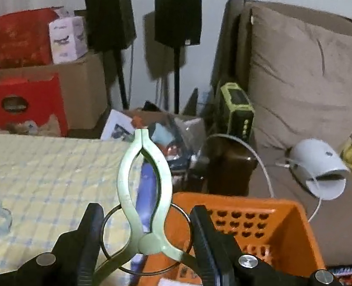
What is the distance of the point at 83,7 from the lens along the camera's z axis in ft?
3.485

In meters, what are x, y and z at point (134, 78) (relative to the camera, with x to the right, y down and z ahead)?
(-0.201, -0.320, 1.257)

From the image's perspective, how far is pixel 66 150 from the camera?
523mm

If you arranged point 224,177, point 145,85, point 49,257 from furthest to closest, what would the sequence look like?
point 145,85 > point 224,177 > point 49,257

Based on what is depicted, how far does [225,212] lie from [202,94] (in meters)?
0.733

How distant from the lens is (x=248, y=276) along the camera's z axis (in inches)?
2.83

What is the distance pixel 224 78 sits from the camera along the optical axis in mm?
1102

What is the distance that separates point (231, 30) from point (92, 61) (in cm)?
61.2

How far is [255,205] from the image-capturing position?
1.446 ft

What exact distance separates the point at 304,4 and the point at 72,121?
1.148 metres

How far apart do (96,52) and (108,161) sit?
0.615m

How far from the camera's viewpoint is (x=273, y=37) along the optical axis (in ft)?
2.821

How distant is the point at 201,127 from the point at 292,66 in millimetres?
407

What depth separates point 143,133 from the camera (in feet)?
0.387

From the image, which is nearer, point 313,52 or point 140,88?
point 313,52

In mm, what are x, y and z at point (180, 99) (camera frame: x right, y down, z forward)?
(25, -215, 1301)

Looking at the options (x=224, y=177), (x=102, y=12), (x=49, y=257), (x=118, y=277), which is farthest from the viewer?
(x=102, y=12)

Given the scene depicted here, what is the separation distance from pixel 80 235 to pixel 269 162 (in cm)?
79.9

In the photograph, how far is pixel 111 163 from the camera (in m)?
0.492

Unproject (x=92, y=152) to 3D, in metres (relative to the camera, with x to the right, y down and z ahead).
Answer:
(-0.171, 0.020, 0.523)

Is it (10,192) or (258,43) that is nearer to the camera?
(10,192)

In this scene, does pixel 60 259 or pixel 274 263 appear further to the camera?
pixel 274 263

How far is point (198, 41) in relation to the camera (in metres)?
1.009
